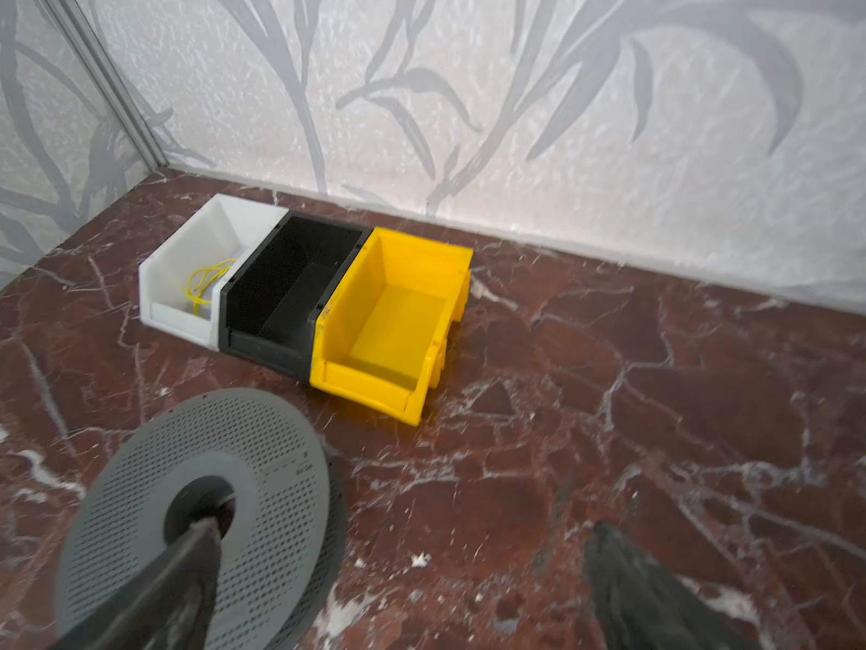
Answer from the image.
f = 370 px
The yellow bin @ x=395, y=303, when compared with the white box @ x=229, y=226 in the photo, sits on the right.
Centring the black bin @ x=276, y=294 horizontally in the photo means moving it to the right.
